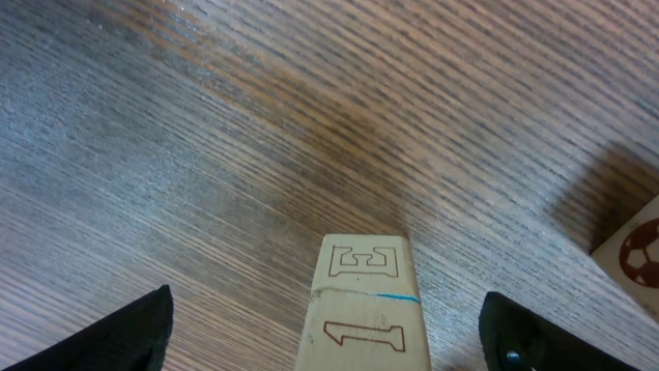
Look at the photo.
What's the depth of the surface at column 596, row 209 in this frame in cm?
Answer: 11
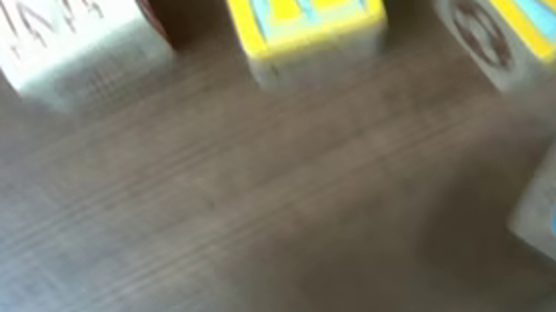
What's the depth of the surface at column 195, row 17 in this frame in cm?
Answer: 16
